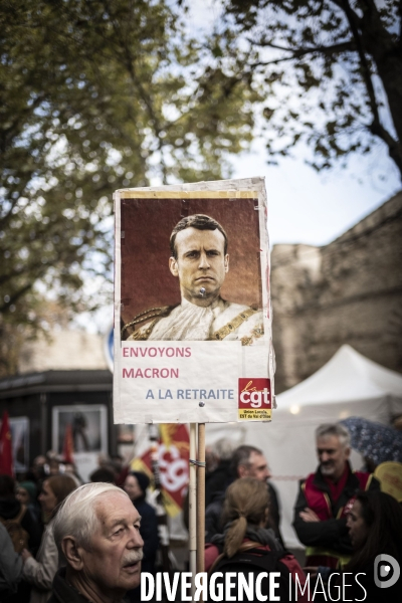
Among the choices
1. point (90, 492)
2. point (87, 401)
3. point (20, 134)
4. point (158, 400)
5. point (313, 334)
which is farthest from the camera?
point (313, 334)

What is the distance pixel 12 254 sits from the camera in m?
15.4

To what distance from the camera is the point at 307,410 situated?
10750mm

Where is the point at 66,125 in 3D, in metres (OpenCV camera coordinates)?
(-2.28, -3.00, 10.85)

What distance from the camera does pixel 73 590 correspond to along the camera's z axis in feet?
8.29

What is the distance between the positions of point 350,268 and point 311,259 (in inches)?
64.8

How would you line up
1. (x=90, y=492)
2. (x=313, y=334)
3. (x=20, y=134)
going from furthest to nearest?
1. (x=313, y=334)
2. (x=20, y=134)
3. (x=90, y=492)

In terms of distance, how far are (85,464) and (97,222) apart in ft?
19.6

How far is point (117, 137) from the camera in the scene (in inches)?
499

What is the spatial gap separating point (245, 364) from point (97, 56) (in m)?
6.88

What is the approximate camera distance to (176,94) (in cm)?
1263

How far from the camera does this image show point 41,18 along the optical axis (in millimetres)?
6777

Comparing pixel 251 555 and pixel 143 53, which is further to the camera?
pixel 143 53

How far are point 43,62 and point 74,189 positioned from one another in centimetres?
590

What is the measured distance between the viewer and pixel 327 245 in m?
20.3

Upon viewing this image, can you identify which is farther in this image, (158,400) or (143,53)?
(143,53)

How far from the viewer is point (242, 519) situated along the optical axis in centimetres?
366

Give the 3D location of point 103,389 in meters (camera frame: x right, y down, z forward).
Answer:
(-2.39, 2.15, 15.55)

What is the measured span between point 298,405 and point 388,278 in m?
8.66

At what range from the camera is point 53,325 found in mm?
35281

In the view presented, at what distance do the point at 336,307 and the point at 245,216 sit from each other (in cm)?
1662

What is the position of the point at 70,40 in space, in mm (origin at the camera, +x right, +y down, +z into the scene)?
(-1587, -3180, 7770)
